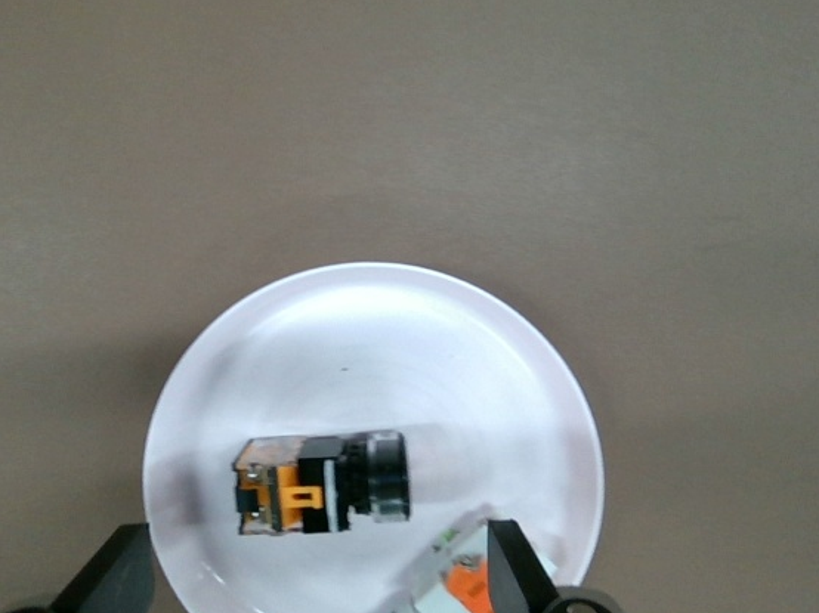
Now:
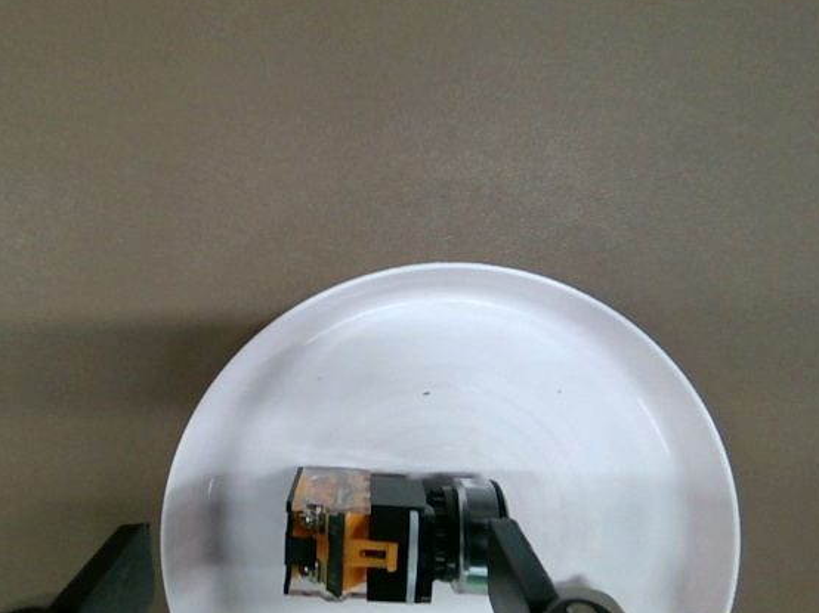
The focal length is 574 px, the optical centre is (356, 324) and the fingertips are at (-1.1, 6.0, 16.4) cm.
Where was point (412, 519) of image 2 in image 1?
[327, 466]
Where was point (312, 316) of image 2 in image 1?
[245, 317]
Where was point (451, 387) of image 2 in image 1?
[364, 362]
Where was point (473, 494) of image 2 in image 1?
[381, 444]
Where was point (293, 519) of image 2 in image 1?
[241, 476]
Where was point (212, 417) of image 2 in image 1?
[174, 407]
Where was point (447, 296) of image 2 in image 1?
[350, 289]
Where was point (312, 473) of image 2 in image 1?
[260, 442]
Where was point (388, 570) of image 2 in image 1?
[314, 508]
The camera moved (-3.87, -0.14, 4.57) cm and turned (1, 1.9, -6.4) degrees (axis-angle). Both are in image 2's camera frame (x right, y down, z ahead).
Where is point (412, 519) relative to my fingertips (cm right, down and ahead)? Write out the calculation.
Same point in image 1: (327, 466)
Lens distortion: small
With the camera's turn undone = (327, 466) rotated by (-1, -1.9, 6.4) degrees = (291, 472)
Parallax in x = 291 - 412 = -121 px
Pixels from centre = 291 - 356 = -65 px
Depth = (focal length * move right - pixels from centre * move ahead) / parallax = (574 * (-3.87) - (-65) * 4.57) / (-121) = (-2221.38 - (-297.05)) / (-121) = -1924.33 / (-121) = 15.9 cm
Right of the camera = (x - centre x) * depth / focal length = (412 - 356) * 15.9 / 574 = 1.6 cm
Down from the camera = (y - centre y) * depth / focal length = (519 - 324) * 15.9 / 574 = 5.4 cm
Offset = (right, down, depth) - fingertips = (1.6, 5.4, 15.9) - (-1.1, 6.0, 16.4) = (2.7, -0.6, -0.5) cm
Is that point where the fingertips would close? maybe
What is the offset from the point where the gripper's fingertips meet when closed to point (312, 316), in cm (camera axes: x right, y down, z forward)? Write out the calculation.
Same point in image 1: (245, 317)
Lens distortion: small
With the camera's turn undone = (245, 317) rotated by (-1, -1.9, 6.4) degrees = (226, 314)
Parallax in x = 226 - 312 = -86 px
Pixels from centre = 226 - 356 = -130 px
Depth = (focal length * move right - pixels from centre * move ahead) / parallax = (574 * (-3.87) - (-130) * 4.57) / (-86) = (-2221.38 - (-594.1)) / (-86) = -1627.28 / (-86) = 18.9 cm
Right of the camera = (x - centre x) * depth / focal length = (312 - 356) * 18.9 / 574 = -1.4 cm
Down from the camera = (y - centre y) * depth / focal length = (316 - 324) * 18.9 / 574 = -0.3 cm
Offset = (right, down, depth) - fingertips = (-1.4, -0.3, 18.9) - (-1.1, 6.0, 16.4) = (-0.3, -6.3, 2.5) cm
Is that point where the fingertips would close? no
